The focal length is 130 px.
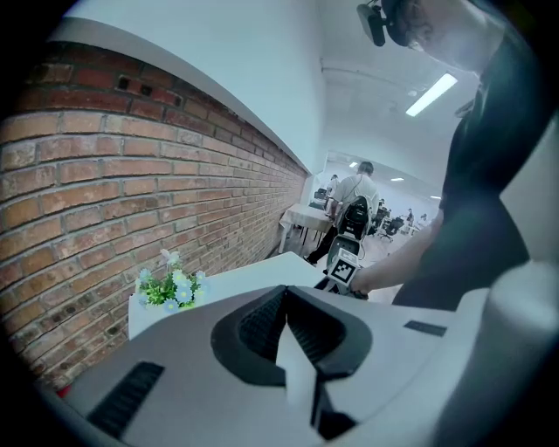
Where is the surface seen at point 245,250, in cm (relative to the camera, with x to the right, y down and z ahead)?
(-31.6, 24.8, 114.4)

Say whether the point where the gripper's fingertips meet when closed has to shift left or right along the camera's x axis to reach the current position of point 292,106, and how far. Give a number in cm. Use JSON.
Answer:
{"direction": "right", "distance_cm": 7.3}

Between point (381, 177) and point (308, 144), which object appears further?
point (381, 177)

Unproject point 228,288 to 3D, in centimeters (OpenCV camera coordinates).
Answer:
(-20.0, 25.1, 45.0)

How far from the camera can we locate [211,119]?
43.7 centimetres

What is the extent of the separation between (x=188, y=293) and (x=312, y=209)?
234.3 centimetres

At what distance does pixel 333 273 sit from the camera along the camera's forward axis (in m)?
0.340

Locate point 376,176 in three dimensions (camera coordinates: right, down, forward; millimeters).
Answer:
(3388, -1622, 3964)

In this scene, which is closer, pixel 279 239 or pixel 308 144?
pixel 308 144

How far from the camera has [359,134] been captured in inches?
96.70

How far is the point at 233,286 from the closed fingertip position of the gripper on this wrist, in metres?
0.447

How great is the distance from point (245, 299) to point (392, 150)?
3788 millimetres

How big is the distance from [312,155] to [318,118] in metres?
0.640

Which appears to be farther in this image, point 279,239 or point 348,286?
point 279,239

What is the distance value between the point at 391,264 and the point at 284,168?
1.434m

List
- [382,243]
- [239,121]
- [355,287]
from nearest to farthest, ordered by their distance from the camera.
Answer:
1. [355,287]
2. [239,121]
3. [382,243]

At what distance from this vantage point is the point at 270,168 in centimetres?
113.9

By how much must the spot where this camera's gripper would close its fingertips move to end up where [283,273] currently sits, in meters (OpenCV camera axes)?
(0.002, 0.193, 0.498)

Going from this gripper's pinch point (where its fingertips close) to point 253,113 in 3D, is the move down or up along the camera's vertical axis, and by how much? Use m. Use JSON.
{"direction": "up", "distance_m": 0.535}

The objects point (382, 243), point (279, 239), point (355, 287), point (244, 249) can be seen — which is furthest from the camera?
point (382, 243)

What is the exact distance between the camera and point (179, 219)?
18.27 inches

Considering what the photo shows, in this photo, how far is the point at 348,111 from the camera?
7.753 ft

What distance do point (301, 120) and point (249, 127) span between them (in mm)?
714

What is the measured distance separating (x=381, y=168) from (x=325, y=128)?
1718mm

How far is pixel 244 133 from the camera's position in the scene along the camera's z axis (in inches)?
26.19

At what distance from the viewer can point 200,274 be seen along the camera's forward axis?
323mm

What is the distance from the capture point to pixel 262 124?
59.9 centimetres
